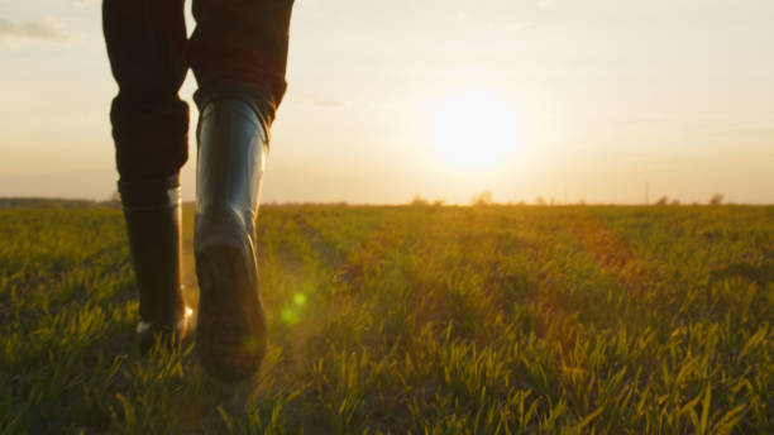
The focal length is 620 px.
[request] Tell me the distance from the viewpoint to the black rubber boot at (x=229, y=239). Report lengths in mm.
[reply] 1013 mm
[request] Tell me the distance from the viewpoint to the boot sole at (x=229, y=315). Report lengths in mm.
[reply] 1001 mm
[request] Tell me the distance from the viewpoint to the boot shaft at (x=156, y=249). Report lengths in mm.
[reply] 1281 mm
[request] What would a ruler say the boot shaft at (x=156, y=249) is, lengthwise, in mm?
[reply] 289 mm
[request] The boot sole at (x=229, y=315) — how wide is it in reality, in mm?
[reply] 104 mm
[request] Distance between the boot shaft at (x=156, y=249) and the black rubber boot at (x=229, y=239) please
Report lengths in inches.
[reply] 13.7 in
